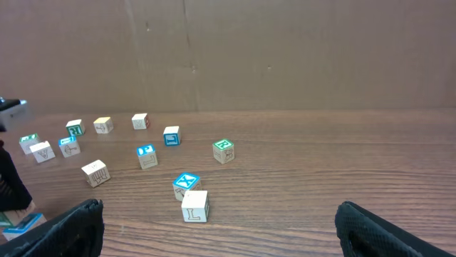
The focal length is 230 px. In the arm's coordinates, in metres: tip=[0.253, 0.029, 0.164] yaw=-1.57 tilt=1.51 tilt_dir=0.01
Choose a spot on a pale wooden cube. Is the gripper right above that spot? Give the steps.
Pale wooden cube: at (195, 203)
Where the gripper would land: below the image
Error right in the image ≈ -0.050 m
Error up in the image ≈ 0.150 m
Image right, in the arm's axes = (cos(yaw), sin(yaw)) = (cos(-1.57), sin(-1.57)) = (0.001, -1.000)
Image up, in the arm's axes = (-sin(yaw), cos(yaw)) = (1.000, 0.001)
Move = error right × image right + error up × image up = -0.050 × (0.001, -1.000) + 0.150 × (1.000, 0.001) = (0.150, 0.050) m
Goal = tip + move = (0.253, 0.029) + (0.150, 0.050) = (0.403, 0.079) m
Length of the move = √(0.150² + 0.050²) = 0.158 m
Lined up (within 0.02 m)? 0.158 ≥ 0.02, so no
